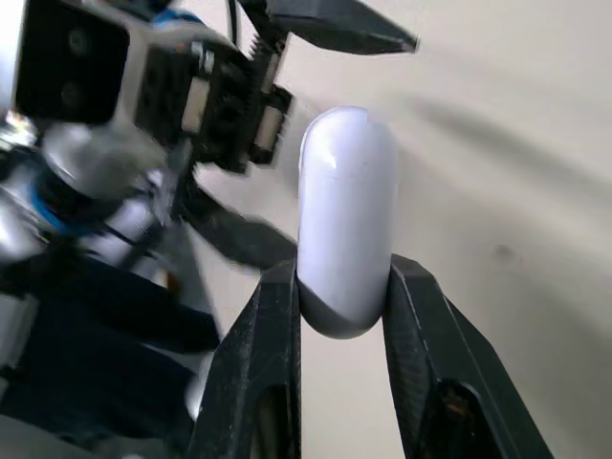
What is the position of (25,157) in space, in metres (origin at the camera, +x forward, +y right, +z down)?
(0.236, -0.181, -0.047)

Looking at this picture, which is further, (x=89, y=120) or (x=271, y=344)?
(x=89, y=120)

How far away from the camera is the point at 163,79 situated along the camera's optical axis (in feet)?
0.480

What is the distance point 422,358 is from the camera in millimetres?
63

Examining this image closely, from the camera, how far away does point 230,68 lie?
154 mm

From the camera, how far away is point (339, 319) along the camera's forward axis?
7.9cm

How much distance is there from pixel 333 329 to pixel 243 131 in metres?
0.112

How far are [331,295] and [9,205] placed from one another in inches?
11.44

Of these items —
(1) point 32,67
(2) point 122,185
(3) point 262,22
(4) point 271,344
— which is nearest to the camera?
(4) point 271,344

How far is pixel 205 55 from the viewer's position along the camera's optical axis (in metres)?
0.144

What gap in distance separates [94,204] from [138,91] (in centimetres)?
14.4

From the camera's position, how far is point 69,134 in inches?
8.42

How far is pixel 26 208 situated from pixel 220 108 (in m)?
0.186

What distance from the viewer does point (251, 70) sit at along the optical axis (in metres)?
0.159

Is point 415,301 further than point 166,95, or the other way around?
point 166,95

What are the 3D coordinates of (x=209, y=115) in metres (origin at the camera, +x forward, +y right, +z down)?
(0.153, -0.040, -0.048)

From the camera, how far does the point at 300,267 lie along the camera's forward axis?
0.082 m

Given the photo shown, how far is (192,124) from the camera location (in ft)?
0.490

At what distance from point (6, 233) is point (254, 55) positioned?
0.237 meters

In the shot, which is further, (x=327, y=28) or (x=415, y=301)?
(x=327, y=28)

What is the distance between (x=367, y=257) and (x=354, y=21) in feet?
0.267

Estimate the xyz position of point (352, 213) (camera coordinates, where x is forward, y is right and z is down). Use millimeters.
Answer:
(75, 9, -4)

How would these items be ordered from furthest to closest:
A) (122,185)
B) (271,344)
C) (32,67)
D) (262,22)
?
(122,185) → (262,22) → (32,67) → (271,344)
